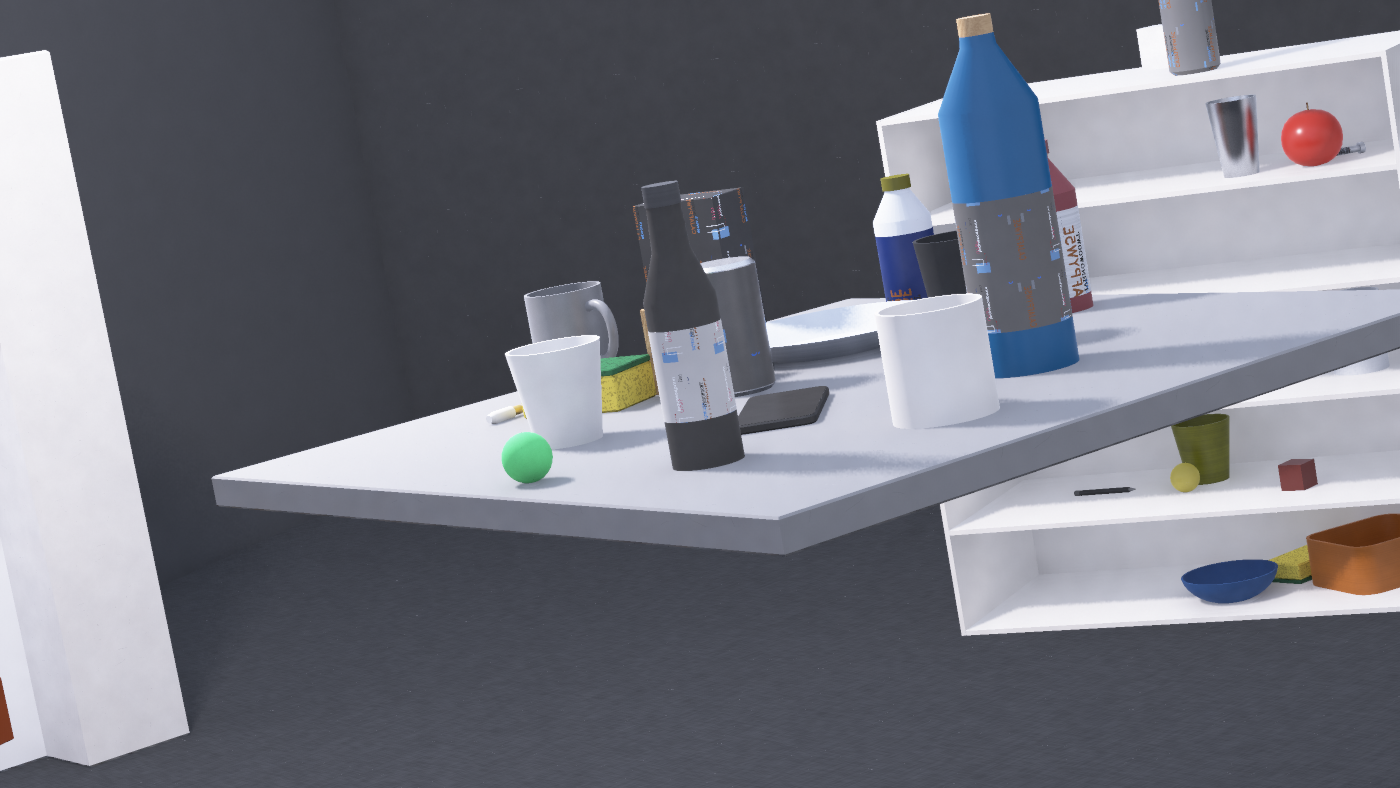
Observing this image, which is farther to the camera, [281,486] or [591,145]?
[591,145]

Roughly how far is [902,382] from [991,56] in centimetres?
32.9

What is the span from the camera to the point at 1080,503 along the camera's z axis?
455.1 cm

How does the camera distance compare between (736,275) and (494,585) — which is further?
(494,585)

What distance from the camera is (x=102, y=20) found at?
6072mm

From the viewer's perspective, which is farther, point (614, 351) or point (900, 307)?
point (614, 351)

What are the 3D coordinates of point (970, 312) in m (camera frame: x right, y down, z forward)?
(0.219, -0.066, 2.513)

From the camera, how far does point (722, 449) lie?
8.239 ft

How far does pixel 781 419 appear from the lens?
103.87 inches

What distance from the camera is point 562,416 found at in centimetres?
273.2

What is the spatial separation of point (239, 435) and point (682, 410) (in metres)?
3.96

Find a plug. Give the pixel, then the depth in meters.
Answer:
(504, 414), 2.957 meters

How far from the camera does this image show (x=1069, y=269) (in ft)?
9.86

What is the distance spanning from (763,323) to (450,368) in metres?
4.05

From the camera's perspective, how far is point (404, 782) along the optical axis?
168.48 inches

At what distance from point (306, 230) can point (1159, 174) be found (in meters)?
2.60

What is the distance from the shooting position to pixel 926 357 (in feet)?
8.23

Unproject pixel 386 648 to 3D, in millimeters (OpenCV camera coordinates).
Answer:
(-520, 422, 5155)

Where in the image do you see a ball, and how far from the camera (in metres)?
(527,457), 2.568 metres
